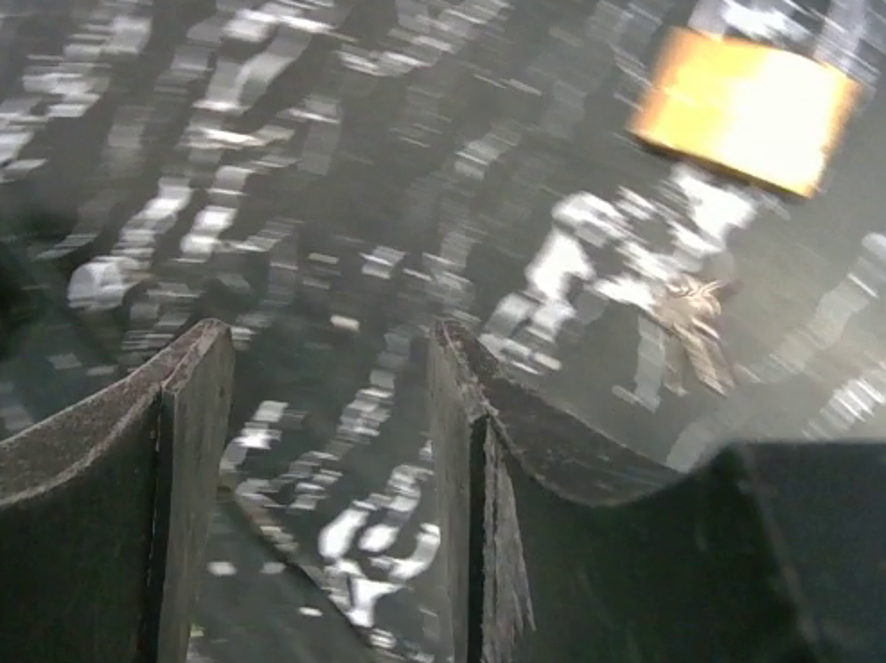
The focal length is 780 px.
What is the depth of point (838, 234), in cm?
30.2
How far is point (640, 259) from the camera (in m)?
0.33
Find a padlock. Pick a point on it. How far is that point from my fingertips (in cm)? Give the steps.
Where the fingertips would meet: at (324, 336), depth ~ 14.9 cm
Padlock: at (748, 101), depth ~ 31.0 cm
Forward = object depth - fingertip depth = 31.0 - 14.9 = 16.1 cm
Right of the fingertips ~ 16.1 cm
Down from the fingertips ~ -7.4 cm
Distance = sqrt(forward**2 + right**2 + down**2) = sqrt(16.1**2 + 16.1**2 + (-7.4)**2) = 23.9 cm
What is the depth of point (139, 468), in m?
0.09
